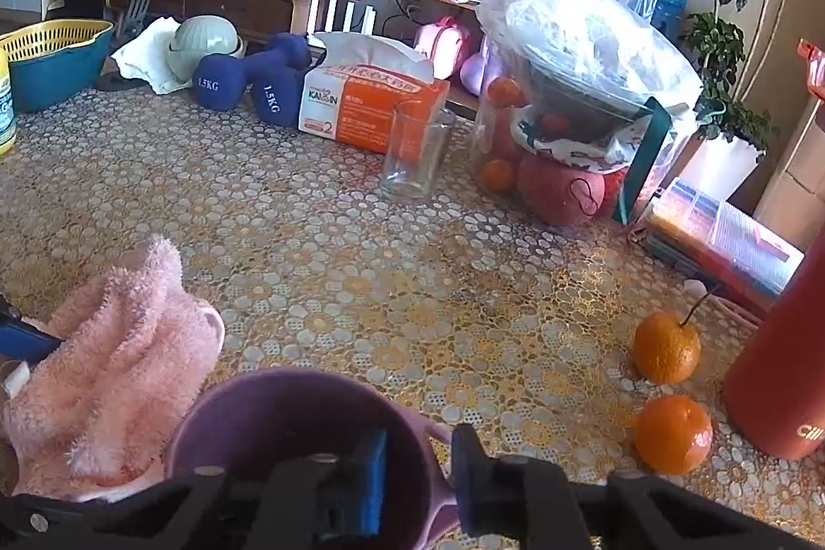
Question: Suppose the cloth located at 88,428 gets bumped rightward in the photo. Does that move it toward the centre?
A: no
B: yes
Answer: B

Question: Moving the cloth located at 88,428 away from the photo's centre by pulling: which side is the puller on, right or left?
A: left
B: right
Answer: A

